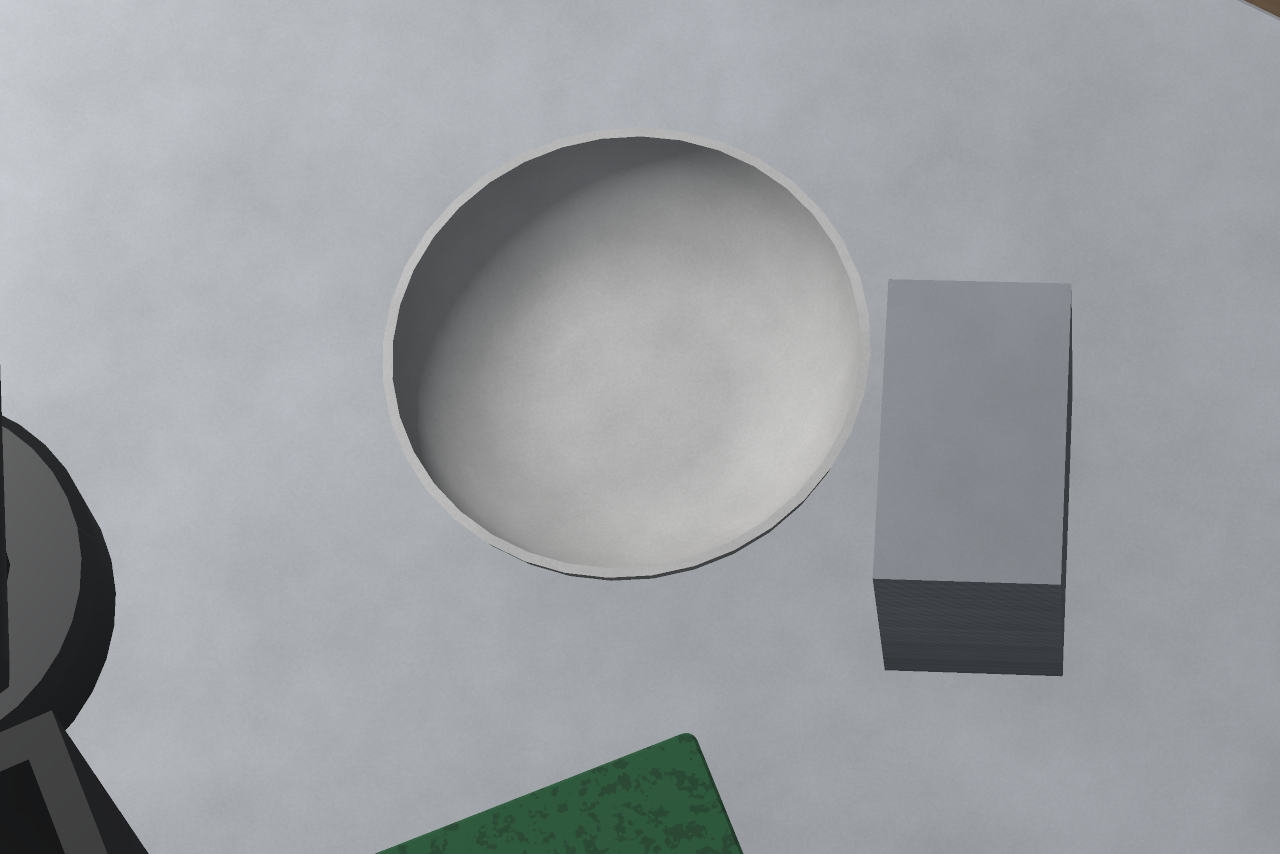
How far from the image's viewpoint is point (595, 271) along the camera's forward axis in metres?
1.358

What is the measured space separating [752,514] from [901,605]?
7.5 cm

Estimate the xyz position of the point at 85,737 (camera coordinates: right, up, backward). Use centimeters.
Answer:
(-16.8, -9.4, -132.1)

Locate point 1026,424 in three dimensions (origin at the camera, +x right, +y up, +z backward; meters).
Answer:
(0.110, 0.001, -1.247)

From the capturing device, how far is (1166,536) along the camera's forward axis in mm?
1312

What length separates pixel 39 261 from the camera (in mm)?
1384

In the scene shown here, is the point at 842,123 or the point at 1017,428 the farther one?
the point at 842,123

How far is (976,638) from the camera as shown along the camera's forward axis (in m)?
1.273

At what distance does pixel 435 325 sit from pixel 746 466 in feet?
0.344

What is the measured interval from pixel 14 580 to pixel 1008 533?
11.80 inches

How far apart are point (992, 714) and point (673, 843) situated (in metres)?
0.110

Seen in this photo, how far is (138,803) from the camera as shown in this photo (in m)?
1.311

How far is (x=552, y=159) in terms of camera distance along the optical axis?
4.401ft

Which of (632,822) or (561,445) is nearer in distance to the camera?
(632,822)

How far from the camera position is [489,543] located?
129.1 cm

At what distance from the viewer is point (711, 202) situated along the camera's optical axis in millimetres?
1348

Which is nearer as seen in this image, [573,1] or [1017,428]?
[1017,428]
